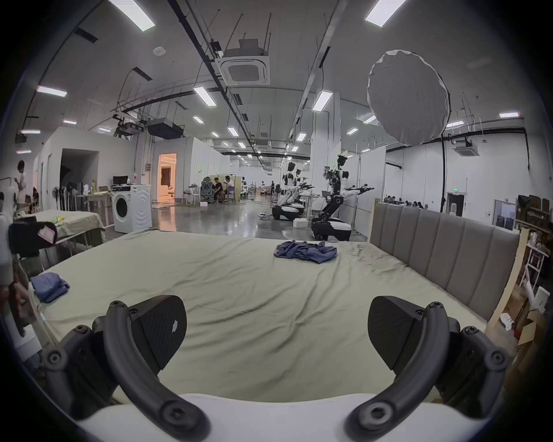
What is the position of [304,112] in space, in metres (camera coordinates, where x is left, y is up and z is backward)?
(-1.254, 4.984, -6.344)

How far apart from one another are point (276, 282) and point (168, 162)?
8251mm

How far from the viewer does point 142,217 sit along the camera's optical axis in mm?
2338

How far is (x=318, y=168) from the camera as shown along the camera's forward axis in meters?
6.09

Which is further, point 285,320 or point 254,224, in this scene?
point 254,224

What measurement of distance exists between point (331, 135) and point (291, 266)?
6.55 m

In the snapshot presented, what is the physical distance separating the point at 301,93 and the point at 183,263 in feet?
24.26

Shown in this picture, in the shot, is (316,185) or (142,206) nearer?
(142,206)

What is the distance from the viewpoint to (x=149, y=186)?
7.945 feet

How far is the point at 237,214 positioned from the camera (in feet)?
16.11

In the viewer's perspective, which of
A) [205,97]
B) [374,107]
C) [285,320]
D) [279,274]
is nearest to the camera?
[285,320]

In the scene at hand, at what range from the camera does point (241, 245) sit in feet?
3.31

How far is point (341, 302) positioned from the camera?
0.50 m

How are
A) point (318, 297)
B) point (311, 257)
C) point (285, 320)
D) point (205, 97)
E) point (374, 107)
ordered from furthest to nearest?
point (205, 97) > point (374, 107) > point (311, 257) > point (318, 297) > point (285, 320)

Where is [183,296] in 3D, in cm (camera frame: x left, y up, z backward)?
(30.9, -24.9, -45.3)

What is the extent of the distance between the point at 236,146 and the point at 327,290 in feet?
28.40

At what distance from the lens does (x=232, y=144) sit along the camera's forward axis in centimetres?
776.4

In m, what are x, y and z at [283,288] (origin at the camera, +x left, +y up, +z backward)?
(-0.028, -0.253, -0.582)

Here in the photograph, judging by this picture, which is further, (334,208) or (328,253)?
(334,208)

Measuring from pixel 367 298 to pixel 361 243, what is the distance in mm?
763

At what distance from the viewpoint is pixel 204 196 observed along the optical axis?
6.41 meters

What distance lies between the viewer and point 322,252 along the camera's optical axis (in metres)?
0.93

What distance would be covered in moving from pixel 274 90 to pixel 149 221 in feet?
21.55
